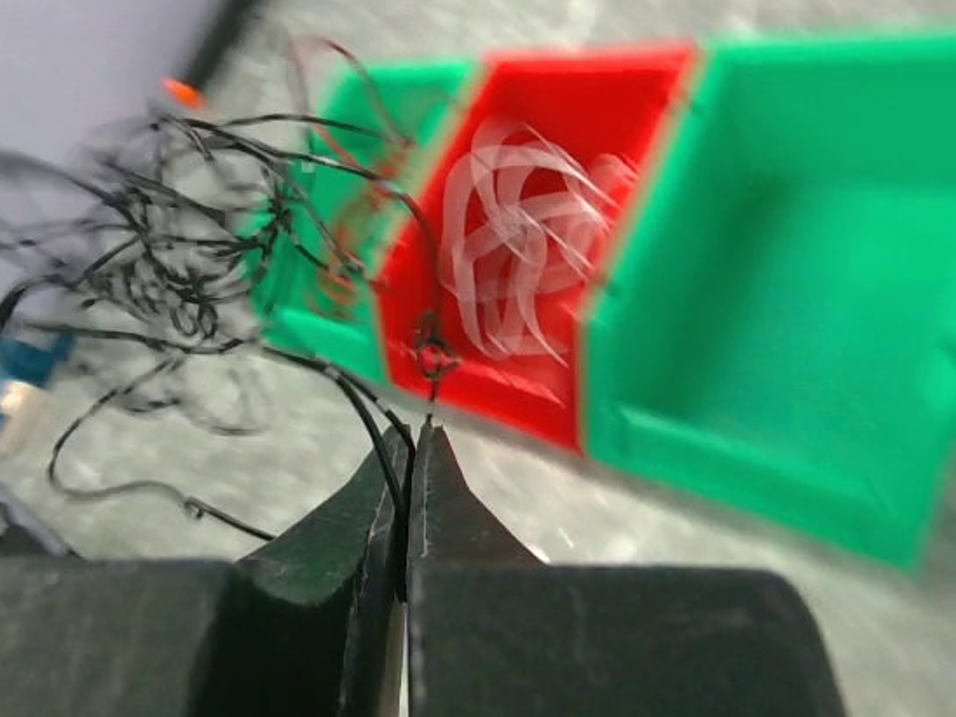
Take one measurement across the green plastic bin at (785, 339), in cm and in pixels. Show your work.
Actual size ≈ 18.1 cm
Opposite edges: (734, 503), (897, 36)
Apparent size = √((897 - 734)² + (503 - 36)²) = 495 px
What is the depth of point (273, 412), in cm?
45.5
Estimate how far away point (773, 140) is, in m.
0.309
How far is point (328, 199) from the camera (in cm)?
44.5
